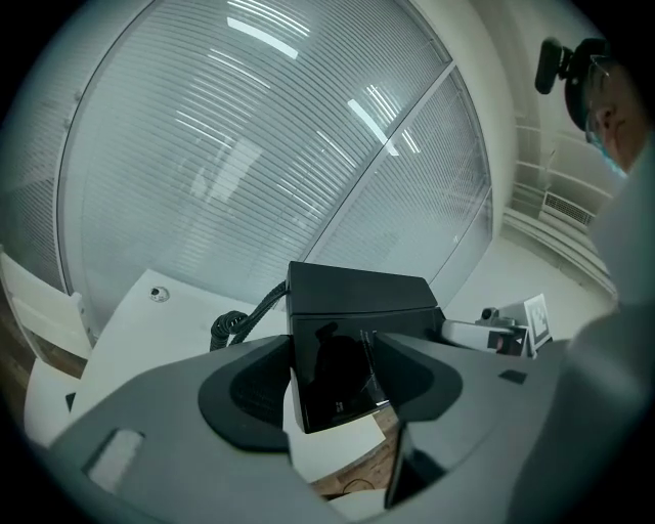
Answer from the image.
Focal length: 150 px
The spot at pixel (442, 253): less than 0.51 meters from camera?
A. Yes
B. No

B

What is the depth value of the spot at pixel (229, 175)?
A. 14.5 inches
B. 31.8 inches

A

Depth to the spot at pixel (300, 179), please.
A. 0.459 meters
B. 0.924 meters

A

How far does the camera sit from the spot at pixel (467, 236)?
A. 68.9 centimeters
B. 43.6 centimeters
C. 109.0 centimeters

C

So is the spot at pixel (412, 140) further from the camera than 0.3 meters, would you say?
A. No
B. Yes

B

